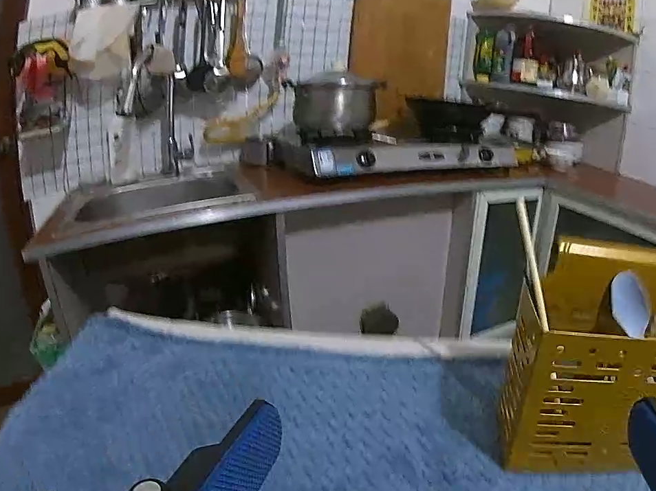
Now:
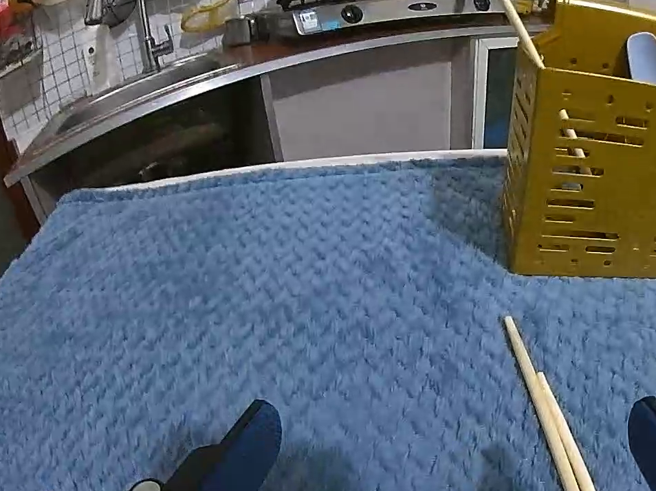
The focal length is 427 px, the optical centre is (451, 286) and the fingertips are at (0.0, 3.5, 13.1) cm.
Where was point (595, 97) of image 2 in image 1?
[581, 350]
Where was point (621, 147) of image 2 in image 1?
[599, 384]
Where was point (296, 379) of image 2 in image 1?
out of view
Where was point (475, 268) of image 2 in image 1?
[476, 469]
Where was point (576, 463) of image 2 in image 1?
out of view
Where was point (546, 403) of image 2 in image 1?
out of view
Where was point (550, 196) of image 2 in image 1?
[540, 418]
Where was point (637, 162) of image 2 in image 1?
[610, 392]
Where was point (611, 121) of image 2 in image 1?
[593, 366]
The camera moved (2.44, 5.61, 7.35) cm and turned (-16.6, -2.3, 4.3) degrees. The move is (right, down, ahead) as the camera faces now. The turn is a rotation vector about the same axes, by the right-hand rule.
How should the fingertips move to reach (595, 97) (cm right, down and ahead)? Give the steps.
Match in image 1: (581, 350)
Lens distortion: too large to triangulate
Estimated depth ≈ 18.7 cm
Right of the camera ≈ 7.1 cm
Down from the camera ≈ -9.3 cm
From the fingertips = (right, down, depth) - fingertips = (7.1, -9.3, 18.7) - (0.0, 3.5, 13.1) = (7.1, -12.8, 5.6) cm
Between the fingers? no
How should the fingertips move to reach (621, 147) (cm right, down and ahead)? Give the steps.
Match in image 1: (599, 384)
Lens distortion: too large to triangulate
Estimated depth ≈ 20.6 cm
Right of the camera ≈ 9.1 cm
Down from the camera ≈ -7.4 cm
From the fingertips = (right, down, depth) - fingertips = (9.1, -7.4, 20.6) - (0.0, 3.5, 13.1) = (9.1, -10.9, 7.5) cm
Between the fingers? no
